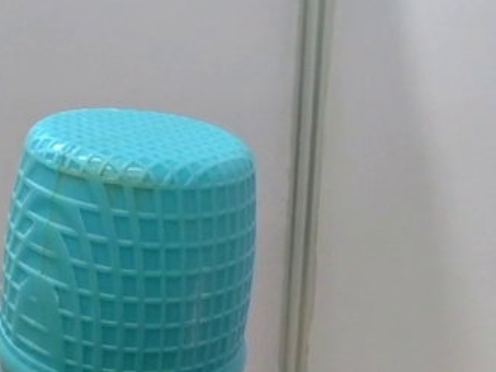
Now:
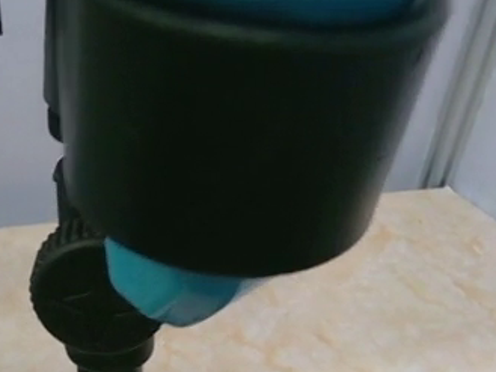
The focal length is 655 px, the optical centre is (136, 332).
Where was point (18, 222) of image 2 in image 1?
out of view
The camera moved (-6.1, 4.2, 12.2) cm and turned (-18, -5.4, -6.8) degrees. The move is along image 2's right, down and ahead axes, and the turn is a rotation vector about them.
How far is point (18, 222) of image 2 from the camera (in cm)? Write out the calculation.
In image 1: out of view, so can't triangulate
Estimated depth ≈ 73.2 cm
